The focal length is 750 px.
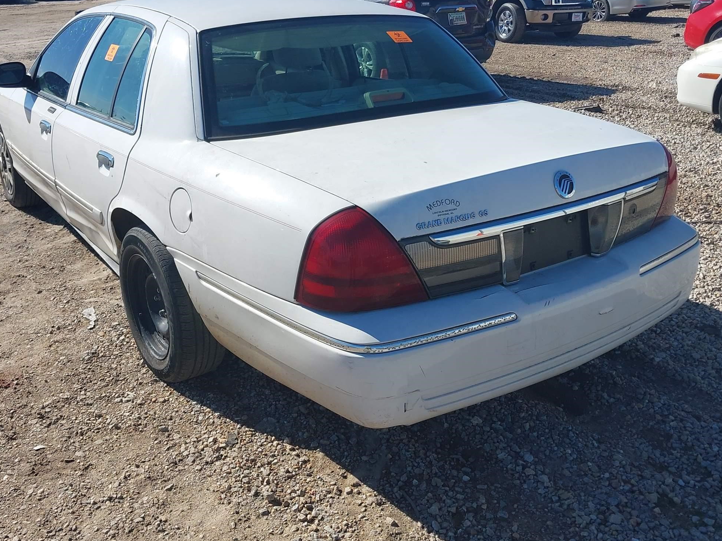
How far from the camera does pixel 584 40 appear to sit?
16.1 m

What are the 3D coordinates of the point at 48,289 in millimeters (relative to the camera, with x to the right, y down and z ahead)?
(-1918, 118, 4527)

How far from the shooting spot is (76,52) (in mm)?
4235

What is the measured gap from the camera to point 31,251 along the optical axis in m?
5.11

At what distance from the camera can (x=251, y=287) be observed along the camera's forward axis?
264 centimetres

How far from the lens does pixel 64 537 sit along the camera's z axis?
2627mm

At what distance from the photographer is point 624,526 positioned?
264cm

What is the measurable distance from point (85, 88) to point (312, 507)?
2.57 meters

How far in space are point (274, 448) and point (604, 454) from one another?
132cm

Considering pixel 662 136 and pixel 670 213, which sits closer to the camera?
pixel 670 213

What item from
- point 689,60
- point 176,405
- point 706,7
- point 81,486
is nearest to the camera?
point 81,486

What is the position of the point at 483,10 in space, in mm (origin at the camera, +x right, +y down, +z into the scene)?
(1676, -3573, 10241)

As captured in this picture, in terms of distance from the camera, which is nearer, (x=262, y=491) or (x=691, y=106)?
(x=262, y=491)

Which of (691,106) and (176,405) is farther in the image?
(691,106)

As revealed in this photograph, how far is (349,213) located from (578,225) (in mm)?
934

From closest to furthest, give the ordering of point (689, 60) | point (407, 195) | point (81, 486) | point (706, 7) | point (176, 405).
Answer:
1. point (407, 195)
2. point (81, 486)
3. point (176, 405)
4. point (689, 60)
5. point (706, 7)

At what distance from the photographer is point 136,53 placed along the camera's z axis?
3555 millimetres

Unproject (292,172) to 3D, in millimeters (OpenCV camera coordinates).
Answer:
(-243, -349, 2637)

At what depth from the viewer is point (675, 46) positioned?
1479 cm

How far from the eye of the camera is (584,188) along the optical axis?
2.74 meters

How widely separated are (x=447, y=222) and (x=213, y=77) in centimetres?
136

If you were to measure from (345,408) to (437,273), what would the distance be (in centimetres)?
54

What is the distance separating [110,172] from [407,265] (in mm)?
1758
